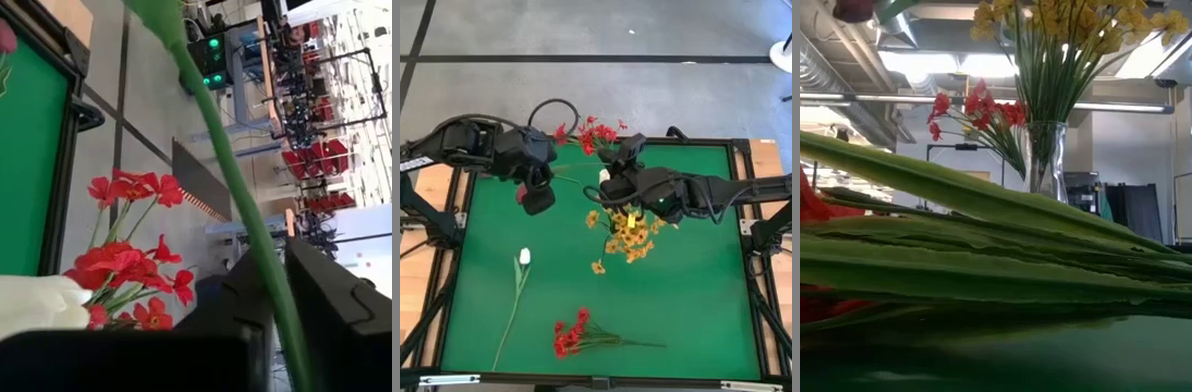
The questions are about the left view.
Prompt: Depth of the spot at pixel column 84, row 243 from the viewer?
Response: 6.0 feet

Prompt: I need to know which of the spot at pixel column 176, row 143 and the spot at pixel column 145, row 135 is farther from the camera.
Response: the spot at pixel column 176, row 143

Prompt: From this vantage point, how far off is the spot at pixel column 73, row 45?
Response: 2.1 feet

